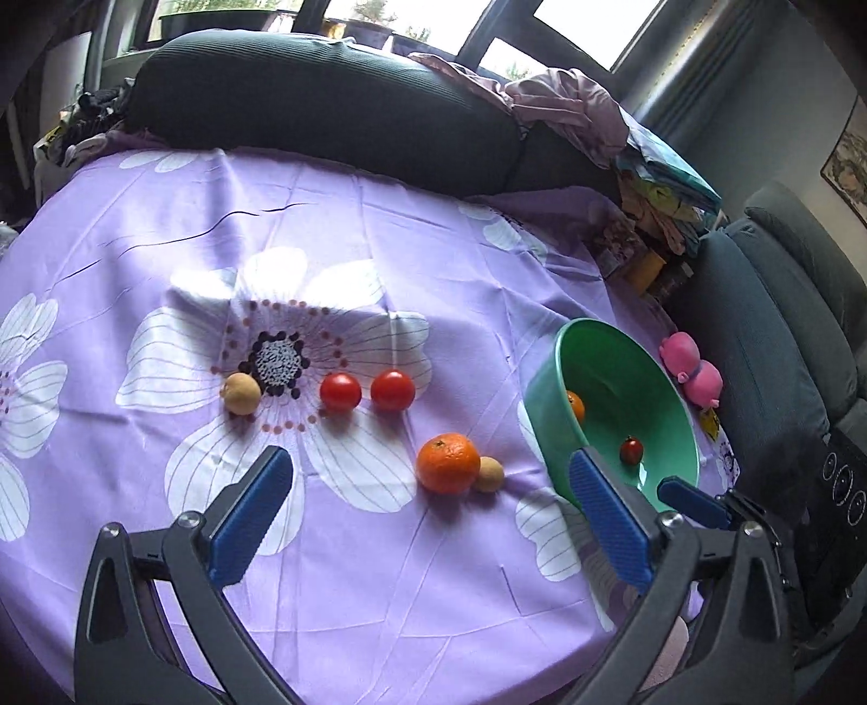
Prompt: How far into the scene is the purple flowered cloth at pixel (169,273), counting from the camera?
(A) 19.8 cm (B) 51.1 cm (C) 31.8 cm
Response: (A)

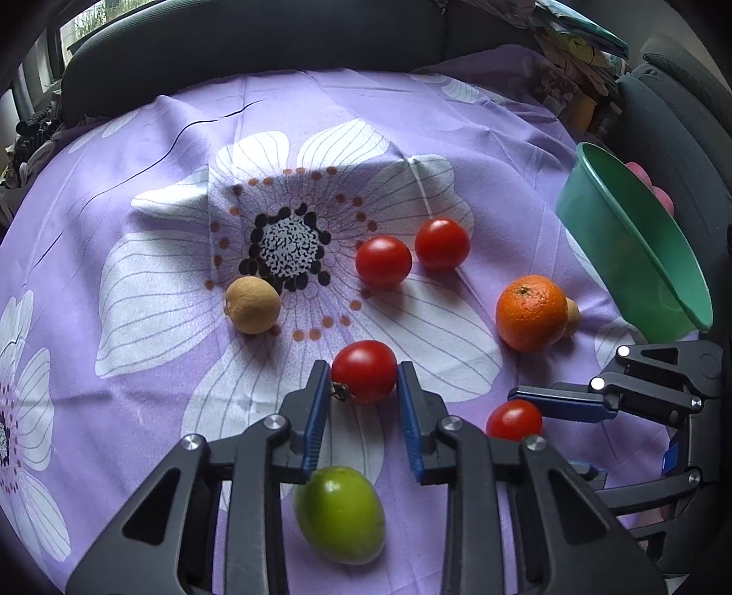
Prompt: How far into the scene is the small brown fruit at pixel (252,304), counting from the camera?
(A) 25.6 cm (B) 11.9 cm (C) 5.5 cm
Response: (B)

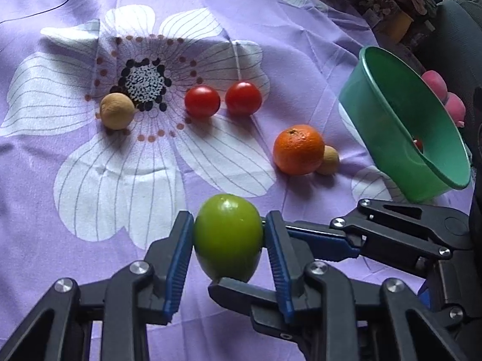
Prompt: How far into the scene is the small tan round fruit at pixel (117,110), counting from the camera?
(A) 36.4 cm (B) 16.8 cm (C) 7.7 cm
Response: (B)

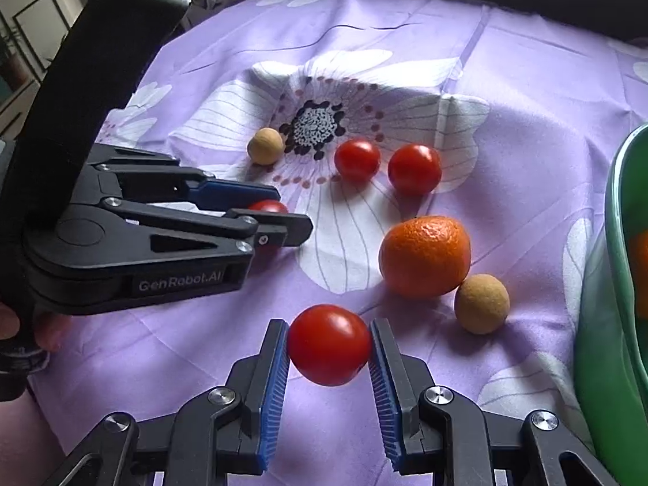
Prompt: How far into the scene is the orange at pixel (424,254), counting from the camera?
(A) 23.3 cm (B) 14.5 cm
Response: (B)

